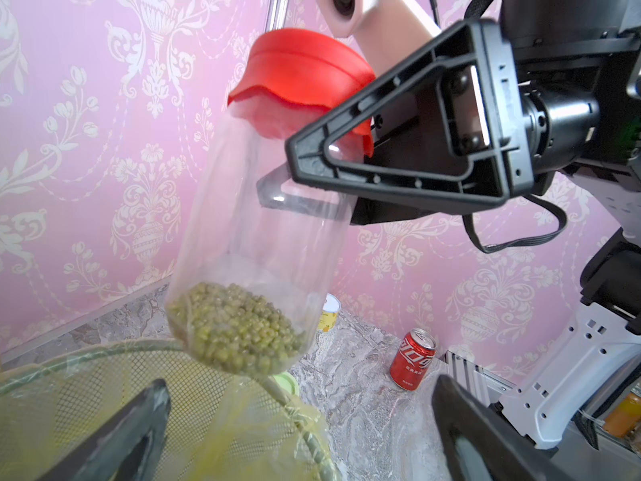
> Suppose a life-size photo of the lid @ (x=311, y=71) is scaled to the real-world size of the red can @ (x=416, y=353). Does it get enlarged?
Yes.
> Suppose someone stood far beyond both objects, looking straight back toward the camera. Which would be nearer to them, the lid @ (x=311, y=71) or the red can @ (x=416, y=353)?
The red can.
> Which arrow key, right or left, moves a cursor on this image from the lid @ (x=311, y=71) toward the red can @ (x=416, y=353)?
Right.
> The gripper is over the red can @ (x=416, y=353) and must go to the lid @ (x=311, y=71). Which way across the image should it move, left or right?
Left.
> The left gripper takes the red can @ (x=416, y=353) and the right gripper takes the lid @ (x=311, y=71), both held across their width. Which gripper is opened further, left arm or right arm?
Left arm.
